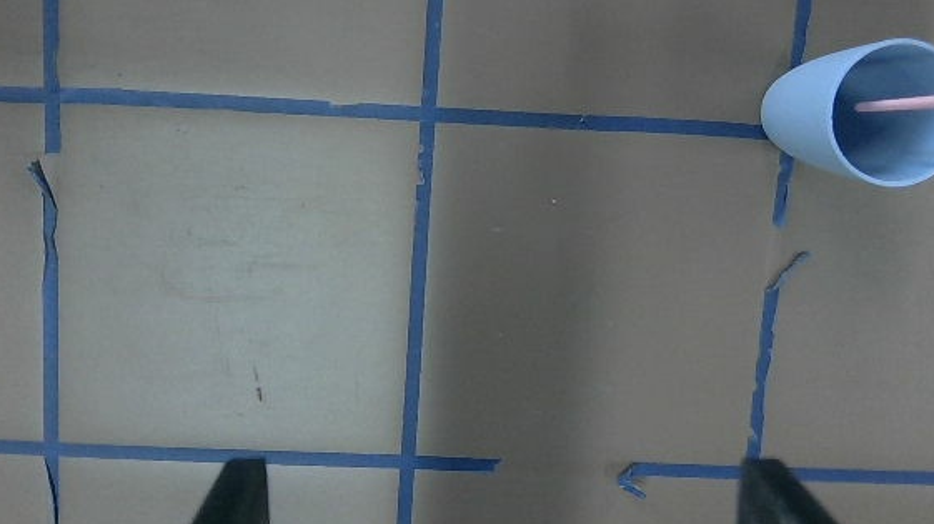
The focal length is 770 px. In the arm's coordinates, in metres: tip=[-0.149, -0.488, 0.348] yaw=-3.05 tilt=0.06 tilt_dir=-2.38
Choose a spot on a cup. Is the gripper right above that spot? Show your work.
Cup: pixel (886, 148)
Where the gripper would land: (435, 247)
Error right in the picture: about 0.269 m
Error up in the picture: about 0.059 m
Picture right, in the arm's axes = (cos(yaw), sin(yaw)) = (cos(-3.05), sin(-3.05)) = (-0.996, -0.091)
Picture up, in the arm's axes = (-sin(yaw), cos(yaw)) = (0.091, -0.996)
Move = error right * picture right + error up * picture up = 0.269 * (-0.996, -0.091) + 0.059 * (0.091, -0.996) = (-0.263, -0.083) m
New position = tip + move = (-0.149, -0.488) + (-0.263, -0.083) = (-0.412, -0.571) m
Length of the move = sqrt((-0.263)^2 + (-0.083)^2) = 0.276 m
Lined up (within 0.02 m)? 0.276 >= 0.02, so no
